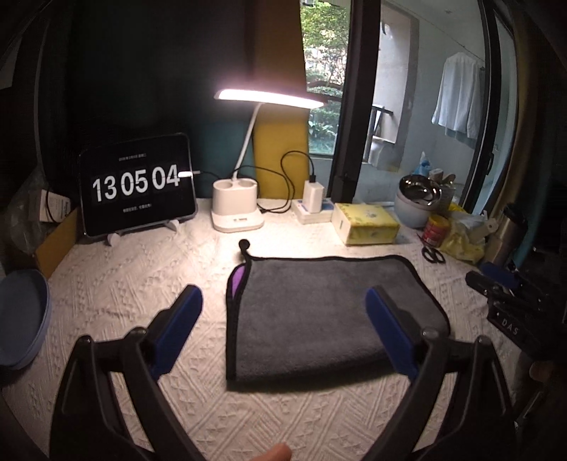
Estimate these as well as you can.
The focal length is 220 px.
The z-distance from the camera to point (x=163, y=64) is 29.2 centimetres.
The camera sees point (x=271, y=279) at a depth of 30.5 centimetres.
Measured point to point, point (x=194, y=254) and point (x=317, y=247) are 22.1 centimetres apart.
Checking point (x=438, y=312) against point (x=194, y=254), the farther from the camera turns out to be point (x=194, y=254).
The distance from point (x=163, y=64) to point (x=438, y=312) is 65.5 centimetres.
